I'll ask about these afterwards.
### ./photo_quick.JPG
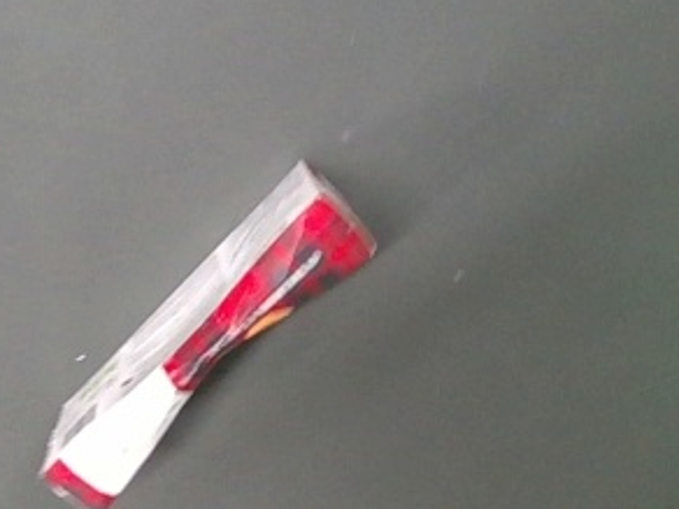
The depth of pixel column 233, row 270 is 18 in.
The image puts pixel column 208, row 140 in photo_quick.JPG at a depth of 21 in.
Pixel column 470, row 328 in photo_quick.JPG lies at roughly 23 in from the camera.
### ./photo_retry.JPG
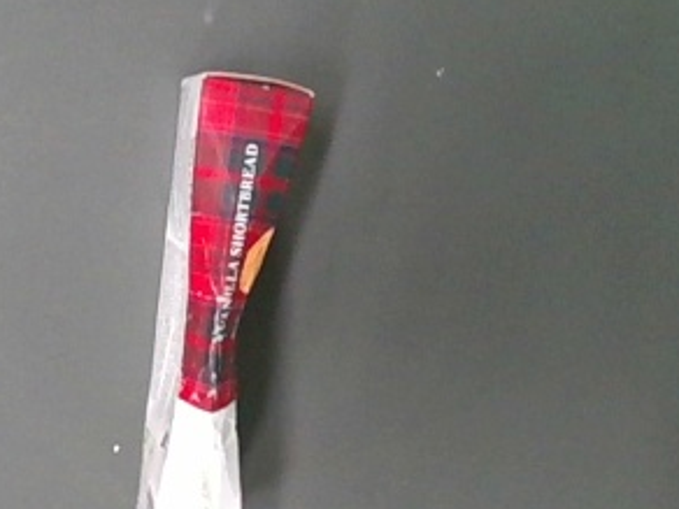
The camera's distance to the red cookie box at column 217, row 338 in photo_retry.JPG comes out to 13 in.
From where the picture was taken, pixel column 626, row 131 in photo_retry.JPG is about 19 in away.
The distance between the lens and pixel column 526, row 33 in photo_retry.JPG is 18 in.
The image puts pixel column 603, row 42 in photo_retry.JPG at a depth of 19 in.
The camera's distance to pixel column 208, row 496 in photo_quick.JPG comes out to 23 in.
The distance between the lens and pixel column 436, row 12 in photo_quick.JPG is 21 in.
